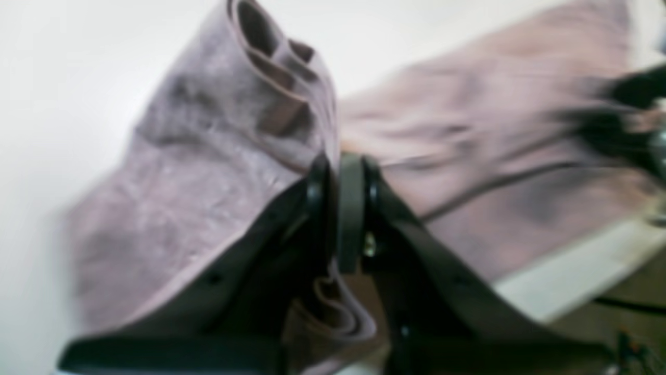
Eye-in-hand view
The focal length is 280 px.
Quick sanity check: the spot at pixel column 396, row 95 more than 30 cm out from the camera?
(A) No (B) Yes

(A) No

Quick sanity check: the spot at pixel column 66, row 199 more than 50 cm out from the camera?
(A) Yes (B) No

(B) No

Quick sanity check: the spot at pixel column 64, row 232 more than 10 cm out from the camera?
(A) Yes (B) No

(A) Yes

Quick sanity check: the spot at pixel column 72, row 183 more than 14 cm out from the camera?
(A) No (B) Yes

(B) Yes

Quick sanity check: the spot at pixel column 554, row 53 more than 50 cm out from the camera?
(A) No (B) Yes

(A) No

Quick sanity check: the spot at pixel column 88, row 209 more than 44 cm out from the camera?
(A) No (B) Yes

(A) No

